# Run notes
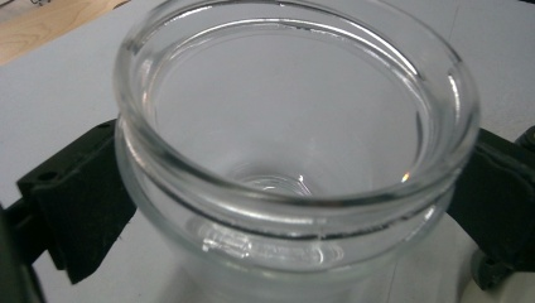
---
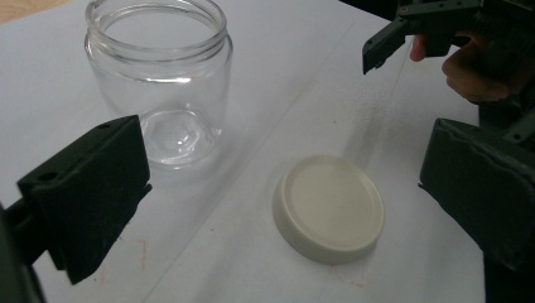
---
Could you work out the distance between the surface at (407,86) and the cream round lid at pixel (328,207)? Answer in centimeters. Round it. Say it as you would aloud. Twenty-four centimetres
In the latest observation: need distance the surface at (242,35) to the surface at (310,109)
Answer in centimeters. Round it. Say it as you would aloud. Fifteen centimetres
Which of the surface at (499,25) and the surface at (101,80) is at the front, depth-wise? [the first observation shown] The surface at (101,80)
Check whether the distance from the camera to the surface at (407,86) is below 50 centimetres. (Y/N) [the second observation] Y
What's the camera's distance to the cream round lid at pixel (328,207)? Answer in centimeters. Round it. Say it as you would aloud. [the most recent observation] Twenty centimetres
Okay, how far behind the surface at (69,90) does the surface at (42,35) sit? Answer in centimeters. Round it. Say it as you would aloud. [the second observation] Four centimetres
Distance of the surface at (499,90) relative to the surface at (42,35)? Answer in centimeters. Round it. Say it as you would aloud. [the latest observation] Forty-two centimetres
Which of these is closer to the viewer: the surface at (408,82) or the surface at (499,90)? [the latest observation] The surface at (499,90)
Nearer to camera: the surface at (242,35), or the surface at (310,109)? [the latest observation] The surface at (310,109)
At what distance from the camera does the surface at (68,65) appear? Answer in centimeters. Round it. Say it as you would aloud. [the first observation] Twenty-one centimetres
